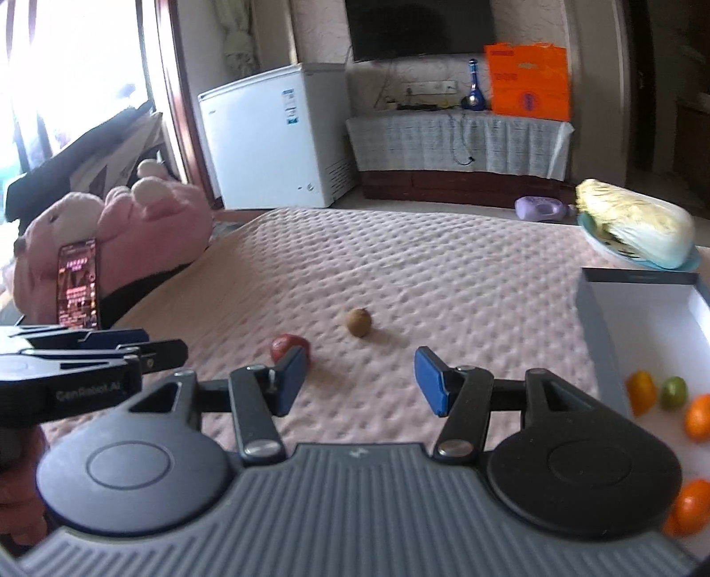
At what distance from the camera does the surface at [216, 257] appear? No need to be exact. ~19 in
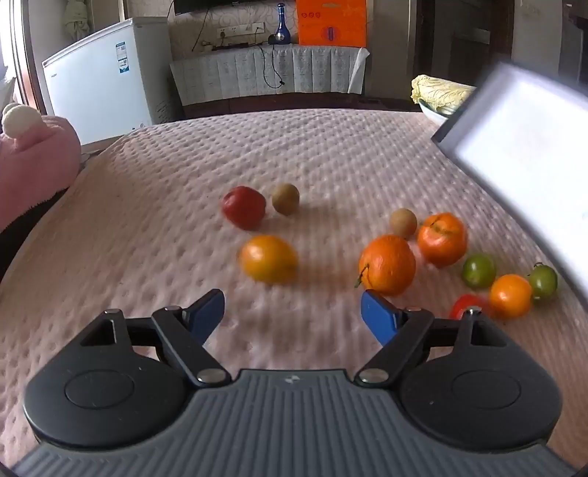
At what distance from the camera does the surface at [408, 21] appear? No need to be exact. ~58 in
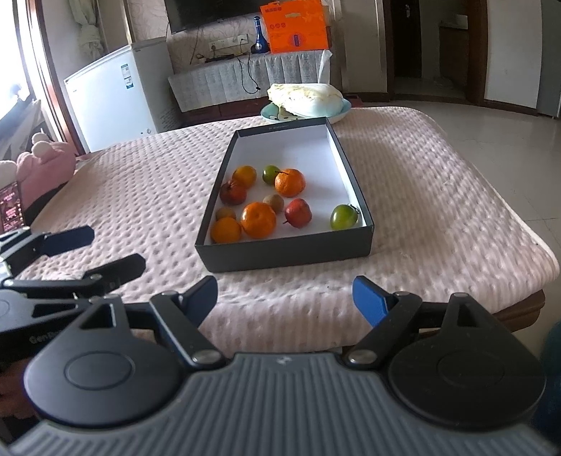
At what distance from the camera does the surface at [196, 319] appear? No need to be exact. ~4 in
